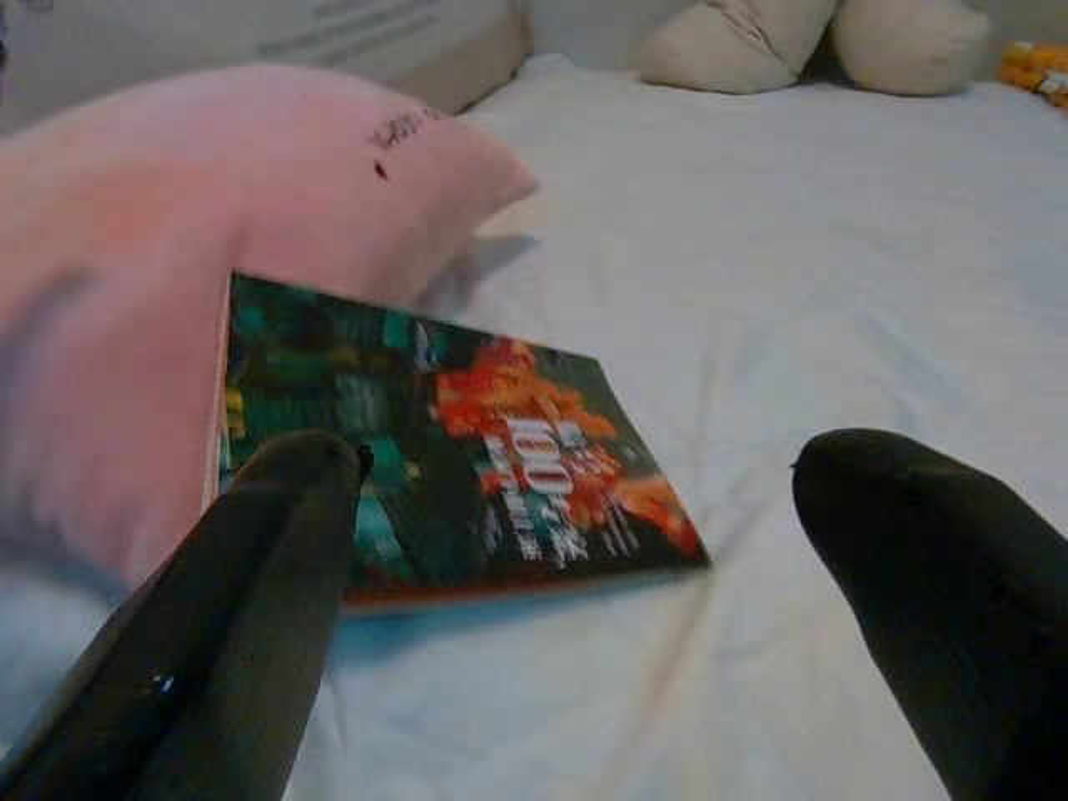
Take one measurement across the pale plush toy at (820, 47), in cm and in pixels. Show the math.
Physical size ≈ 46.3 cm
Edges: (643, 47), (985, 47)
Size in the image = 985 - 643 = 342 px
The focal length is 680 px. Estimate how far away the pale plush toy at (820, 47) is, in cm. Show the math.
Depth = focal length * physical size / size in the image = 680 * 46.3 / 342 = 92.1 cm
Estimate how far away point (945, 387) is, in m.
0.410
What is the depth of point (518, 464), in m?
0.301
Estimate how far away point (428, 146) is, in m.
0.406
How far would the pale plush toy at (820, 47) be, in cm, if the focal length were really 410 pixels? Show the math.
Depth = focal length * physical size / size in the image = 410 * 46.3 / 342 = 55.5 cm
